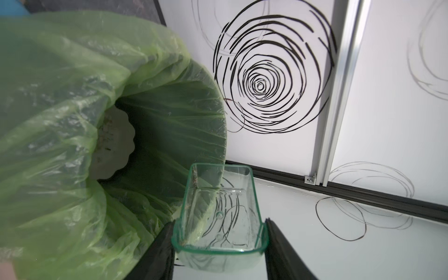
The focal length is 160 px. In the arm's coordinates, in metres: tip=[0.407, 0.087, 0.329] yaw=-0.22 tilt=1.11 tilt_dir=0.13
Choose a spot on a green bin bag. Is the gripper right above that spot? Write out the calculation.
Green bin bag: at (83, 61)
Spot straight below the gripper: (187, 215)
Offset right in the picture ≈ -0.027 m
Offset up in the picture ≈ 0.093 m
Picture right, in the arm's axes = (cos(yaw), sin(yaw)) = (cos(-0.22), sin(-0.22)) = (0.976, -0.218)
Picture up, in the arm's axes = (-sin(yaw), cos(yaw)) = (0.218, 0.976)
Move = offset right × picture right + offset up × picture up = -0.027 × (0.976, -0.218) + 0.093 × (0.218, 0.976) = (-0.006, 0.097) m
Goal = tip + move = (0.407, 0.087) + (-0.006, 0.097) = (0.401, 0.184) m
Distance to move = √((-0.006)² + 0.097²) = 0.097 m
Lined up (within 0.02 m)? 0.097 ≥ 0.02, so no
